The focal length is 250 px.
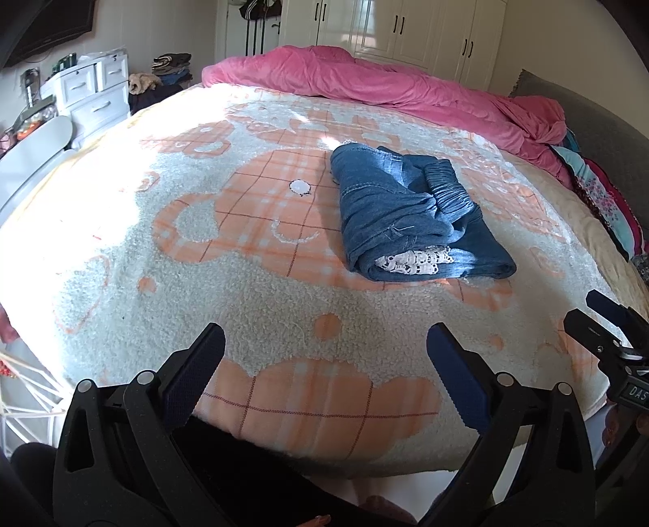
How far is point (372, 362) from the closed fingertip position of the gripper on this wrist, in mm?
53

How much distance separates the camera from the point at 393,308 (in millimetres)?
182

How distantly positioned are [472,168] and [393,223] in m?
0.403

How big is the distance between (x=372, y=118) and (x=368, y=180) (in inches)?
18.10

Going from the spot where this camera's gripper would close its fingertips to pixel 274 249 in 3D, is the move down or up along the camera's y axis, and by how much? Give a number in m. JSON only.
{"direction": "up", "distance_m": 0.042}

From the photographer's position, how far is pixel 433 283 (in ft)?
0.665

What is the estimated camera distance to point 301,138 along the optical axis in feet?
1.280

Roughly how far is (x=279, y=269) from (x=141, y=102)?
171.8cm

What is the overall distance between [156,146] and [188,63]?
218.7 centimetres

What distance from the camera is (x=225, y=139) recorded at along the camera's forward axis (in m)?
0.361

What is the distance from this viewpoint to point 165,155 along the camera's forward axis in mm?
311

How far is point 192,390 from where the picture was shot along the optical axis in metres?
0.071

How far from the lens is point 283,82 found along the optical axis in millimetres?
670

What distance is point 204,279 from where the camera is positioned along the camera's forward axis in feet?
0.590

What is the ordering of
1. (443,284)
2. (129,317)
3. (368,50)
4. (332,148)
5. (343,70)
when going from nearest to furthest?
(129,317) < (443,284) < (332,148) < (343,70) < (368,50)

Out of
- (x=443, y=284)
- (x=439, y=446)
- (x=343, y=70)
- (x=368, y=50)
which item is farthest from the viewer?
(x=368, y=50)

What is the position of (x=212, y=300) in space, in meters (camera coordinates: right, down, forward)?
(-0.083, 0.031, 0.170)

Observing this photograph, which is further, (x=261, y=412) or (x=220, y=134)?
(x=220, y=134)

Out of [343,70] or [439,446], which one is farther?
[343,70]

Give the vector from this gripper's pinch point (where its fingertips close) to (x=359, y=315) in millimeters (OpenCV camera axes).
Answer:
(26, 6, 46)

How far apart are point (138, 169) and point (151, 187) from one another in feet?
0.259

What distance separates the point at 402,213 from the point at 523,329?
6.49 inches

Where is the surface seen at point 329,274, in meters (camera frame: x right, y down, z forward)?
(0.004, 0.013, 0.197)

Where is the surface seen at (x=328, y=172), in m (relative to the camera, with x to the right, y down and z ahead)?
(0.005, -0.114, 0.317)

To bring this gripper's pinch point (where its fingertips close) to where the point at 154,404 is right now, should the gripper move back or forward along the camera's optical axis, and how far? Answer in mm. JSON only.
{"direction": "back", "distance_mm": 78}

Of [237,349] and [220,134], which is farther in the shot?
[220,134]

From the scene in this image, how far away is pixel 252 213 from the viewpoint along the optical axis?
0.237 m
